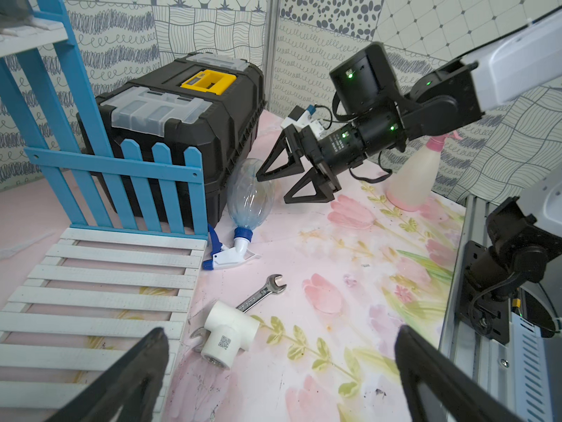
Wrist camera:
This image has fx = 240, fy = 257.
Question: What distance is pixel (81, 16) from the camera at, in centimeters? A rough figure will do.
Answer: Its depth is about 42 centimeters.

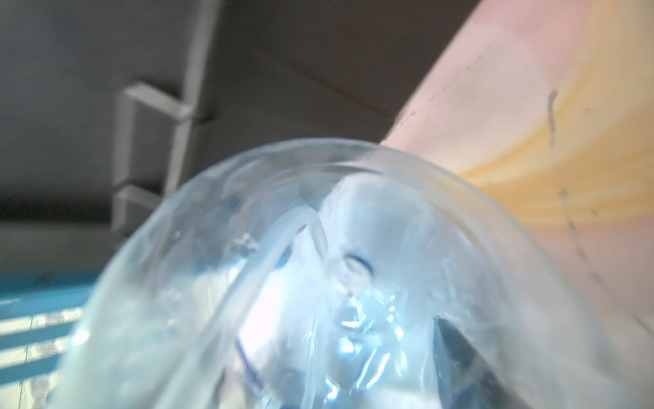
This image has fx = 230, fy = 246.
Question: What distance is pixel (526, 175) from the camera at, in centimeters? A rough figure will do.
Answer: Its depth is about 9 centimeters.

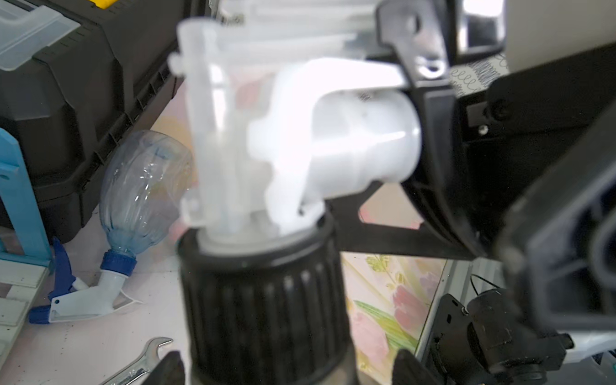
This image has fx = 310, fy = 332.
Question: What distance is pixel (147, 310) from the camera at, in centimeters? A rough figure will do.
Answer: Its depth is about 31 centimeters.

